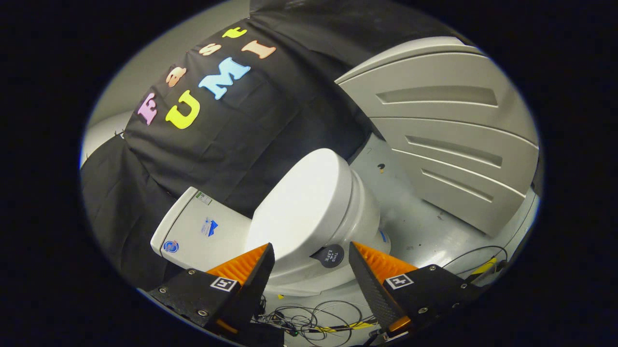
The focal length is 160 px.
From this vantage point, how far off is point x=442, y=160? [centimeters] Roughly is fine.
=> Roughly 22 cm from the viewpoint.
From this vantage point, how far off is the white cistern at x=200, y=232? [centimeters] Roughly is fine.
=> Roughly 37 cm from the viewpoint.
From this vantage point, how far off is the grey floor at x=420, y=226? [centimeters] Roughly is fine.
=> Roughly 44 cm from the viewpoint.
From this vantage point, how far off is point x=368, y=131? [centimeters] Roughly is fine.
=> Roughly 116 cm from the viewpoint.
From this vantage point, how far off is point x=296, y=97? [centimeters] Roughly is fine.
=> Roughly 97 cm from the viewpoint.
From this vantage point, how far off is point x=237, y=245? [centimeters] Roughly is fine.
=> Roughly 42 cm from the viewpoint.
